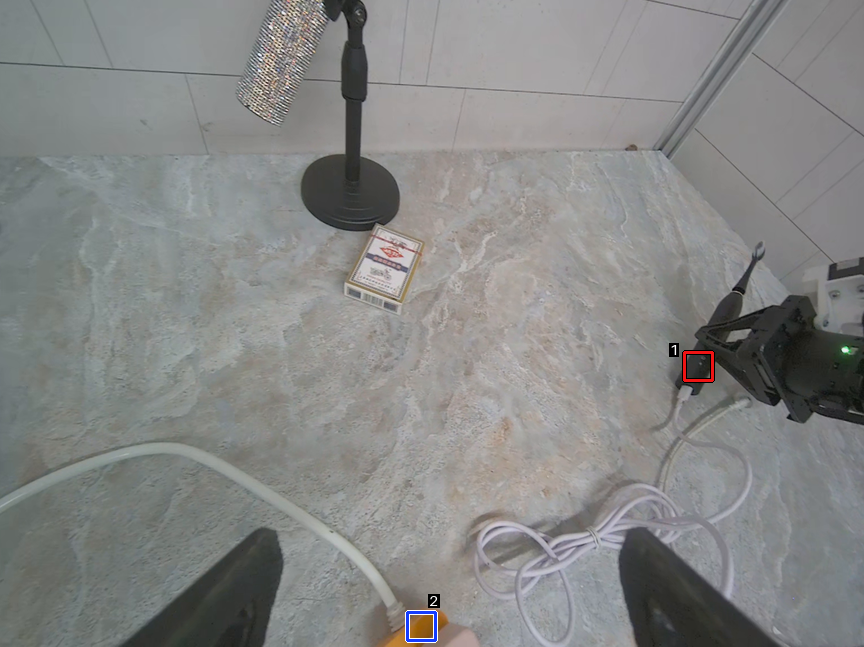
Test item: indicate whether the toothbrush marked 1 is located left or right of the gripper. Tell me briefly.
I'm going with right.
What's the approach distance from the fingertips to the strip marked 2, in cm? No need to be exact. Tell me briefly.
6 cm forward.
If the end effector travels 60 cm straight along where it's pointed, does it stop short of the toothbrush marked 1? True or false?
False.
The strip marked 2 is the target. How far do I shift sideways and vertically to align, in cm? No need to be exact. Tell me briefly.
Slide 2 cm left and 16 cm down.
